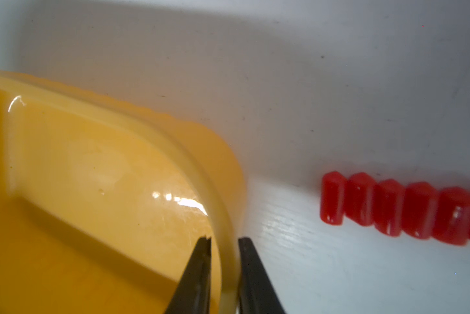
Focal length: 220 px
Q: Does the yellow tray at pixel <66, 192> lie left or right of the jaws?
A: Easy: left.
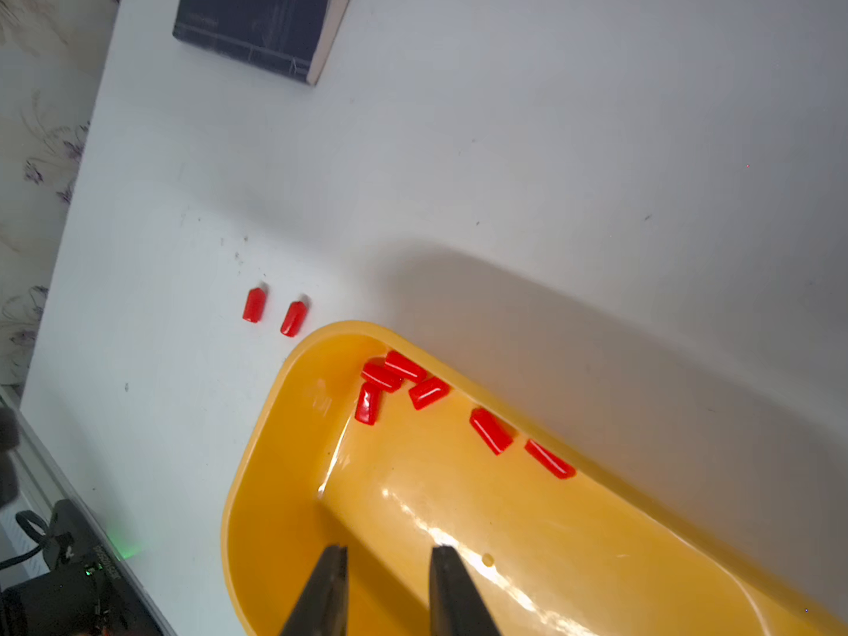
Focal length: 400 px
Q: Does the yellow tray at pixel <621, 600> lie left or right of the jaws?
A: Easy: right.
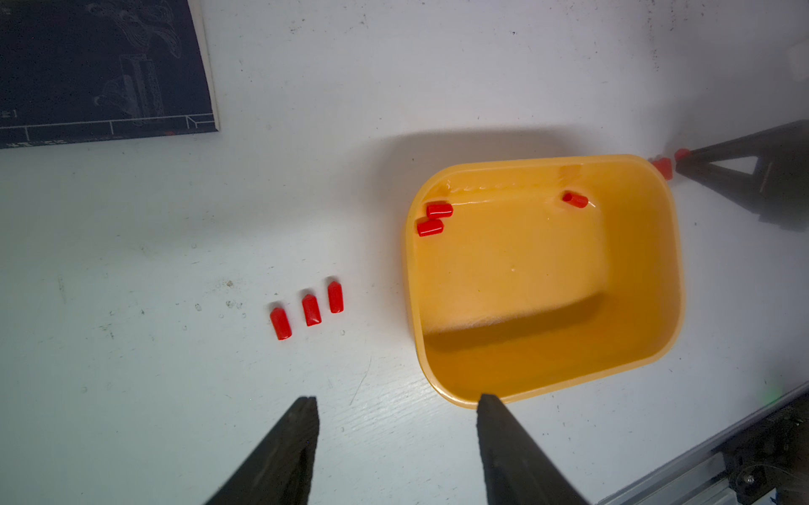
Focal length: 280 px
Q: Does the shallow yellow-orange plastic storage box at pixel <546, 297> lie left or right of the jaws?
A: Easy: right.
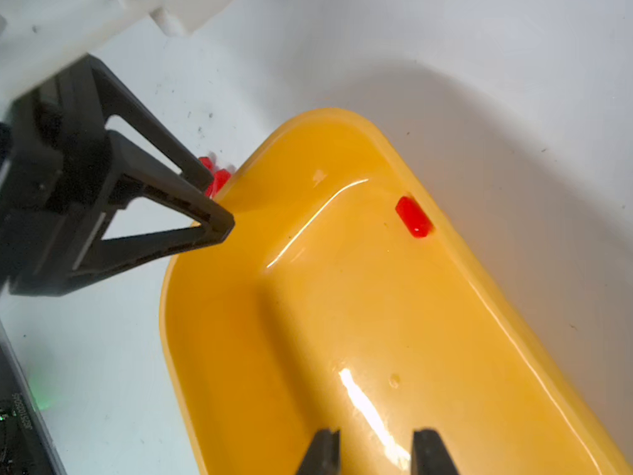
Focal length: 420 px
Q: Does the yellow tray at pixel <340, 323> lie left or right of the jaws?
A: Easy: left.
